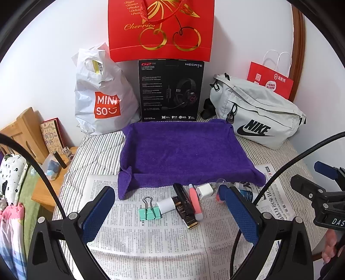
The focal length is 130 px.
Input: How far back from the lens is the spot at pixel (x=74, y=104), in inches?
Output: 19.2
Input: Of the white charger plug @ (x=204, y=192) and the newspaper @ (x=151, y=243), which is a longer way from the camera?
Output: white charger plug
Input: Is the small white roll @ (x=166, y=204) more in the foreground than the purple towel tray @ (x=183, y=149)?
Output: Yes.
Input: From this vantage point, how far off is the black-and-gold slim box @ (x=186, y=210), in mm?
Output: 241
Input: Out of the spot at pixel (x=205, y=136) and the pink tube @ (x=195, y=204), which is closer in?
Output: pink tube @ (x=195, y=204)
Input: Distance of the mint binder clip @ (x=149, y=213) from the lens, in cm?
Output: 23.9
